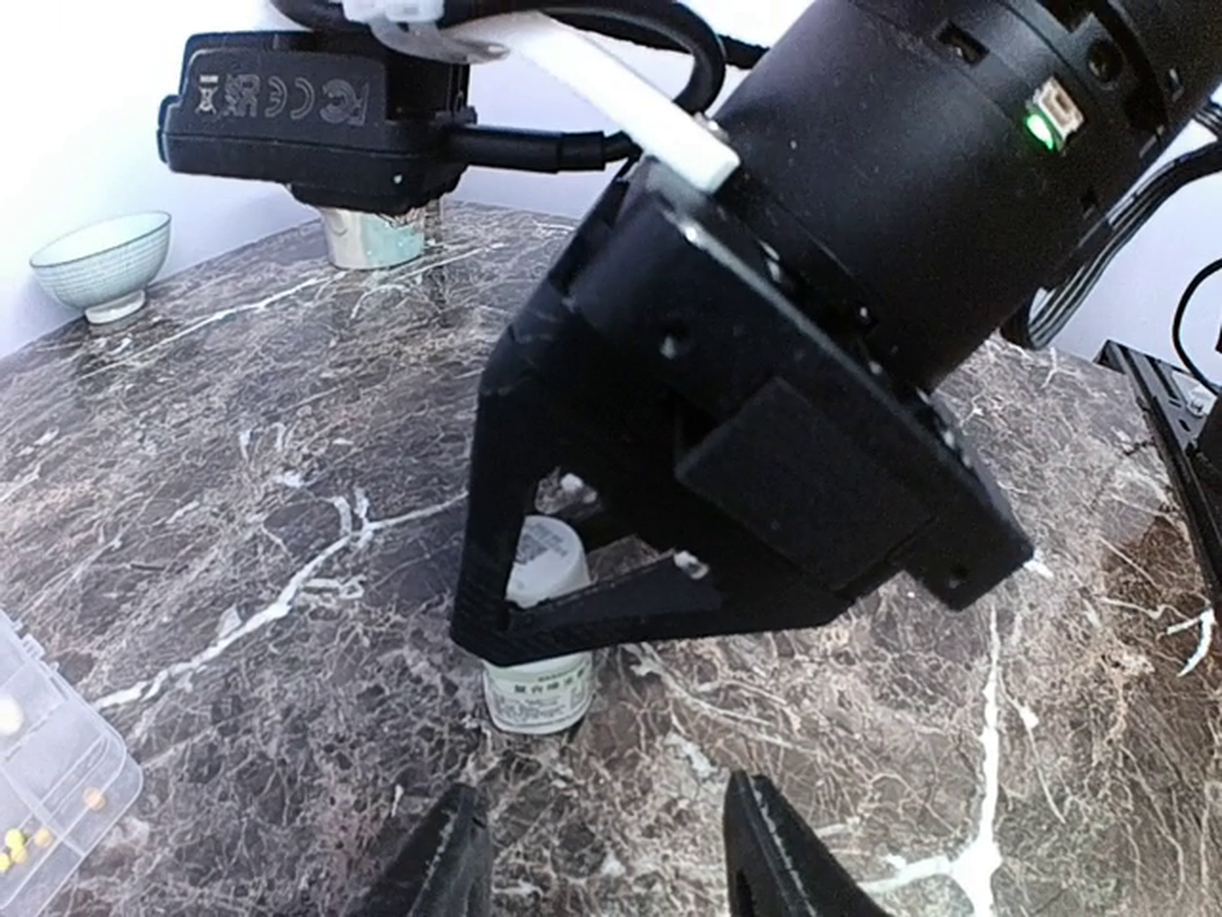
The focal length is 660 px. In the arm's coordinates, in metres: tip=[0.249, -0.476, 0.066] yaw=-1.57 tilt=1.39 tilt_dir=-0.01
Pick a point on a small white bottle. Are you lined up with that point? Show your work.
Small white bottle: pixel (537, 698)
Spot straight below the gripper: (597, 908)
Gap right in the picture ≈ -0.016 m
Gap up in the picture ≈ 0.046 m
Picture right, in the arm's axes = (cos(yaw), sin(yaw)) = (cos(-1.57), sin(-1.57)) = (0.001, -1.000)
Picture up, in the arm's axes = (-sin(yaw), cos(yaw)) = (1.000, 0.001)
Move = gap right · picture right + gap up · picture up = -0.016 · (0.001, -1.000) + 0.046 · (1.000, 0.001) = (0.046, 0.016) m
Goal = tip + move = (0.249, -0.476) + (0.046, 0.016) = (0.295, -0.460) m
Length of the move = √(0.046² + 0.016²) = 0.049 m
Lined up (within 0.02 m)? 0.049 ≥ 0.02, so no
